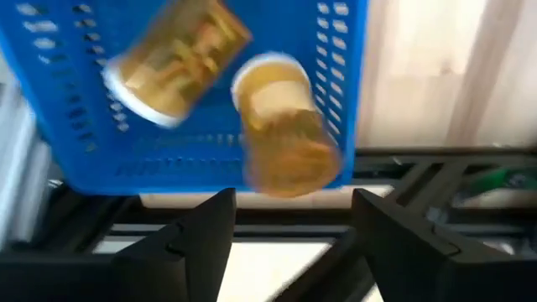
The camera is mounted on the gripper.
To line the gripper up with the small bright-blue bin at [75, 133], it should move 12.3 cm to the left and 1.1 cm up.
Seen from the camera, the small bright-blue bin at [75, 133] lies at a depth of 15.7 cm.
